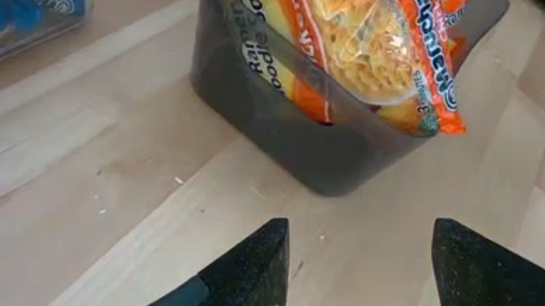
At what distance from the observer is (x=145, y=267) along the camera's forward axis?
0.214 m

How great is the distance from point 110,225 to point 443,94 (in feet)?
0.537

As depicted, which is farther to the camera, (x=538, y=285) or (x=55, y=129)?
(x=55, y=129)

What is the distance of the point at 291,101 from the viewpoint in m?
0.214

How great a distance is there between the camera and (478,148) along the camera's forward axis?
34.3 centimetres

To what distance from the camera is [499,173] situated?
335mm

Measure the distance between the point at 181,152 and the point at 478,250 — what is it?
19.2 centimetres

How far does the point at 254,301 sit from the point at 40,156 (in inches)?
7.34

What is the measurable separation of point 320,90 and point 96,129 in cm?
12.1

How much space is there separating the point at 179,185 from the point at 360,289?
112 mm

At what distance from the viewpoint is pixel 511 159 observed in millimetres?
350

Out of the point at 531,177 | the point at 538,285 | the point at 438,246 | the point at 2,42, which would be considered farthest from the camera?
the point at 531,177

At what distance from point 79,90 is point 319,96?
13.2 centimetres

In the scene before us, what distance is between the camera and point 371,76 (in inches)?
7.27

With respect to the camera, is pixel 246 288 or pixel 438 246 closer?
pixel 246 288

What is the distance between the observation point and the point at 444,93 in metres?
0.195

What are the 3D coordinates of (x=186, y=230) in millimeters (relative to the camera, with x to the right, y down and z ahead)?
(-42, 39, 230)

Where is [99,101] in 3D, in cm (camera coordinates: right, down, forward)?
(-9.1, -2.7, 25.0)

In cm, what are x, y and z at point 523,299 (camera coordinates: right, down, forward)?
(3.7, 2.2, 6.3)

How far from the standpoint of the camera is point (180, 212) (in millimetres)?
234

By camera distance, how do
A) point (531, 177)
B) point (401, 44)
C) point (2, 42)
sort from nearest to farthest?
point (401, 44)
point (2, 42)
point (531, 177)

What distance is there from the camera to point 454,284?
0.284 feet
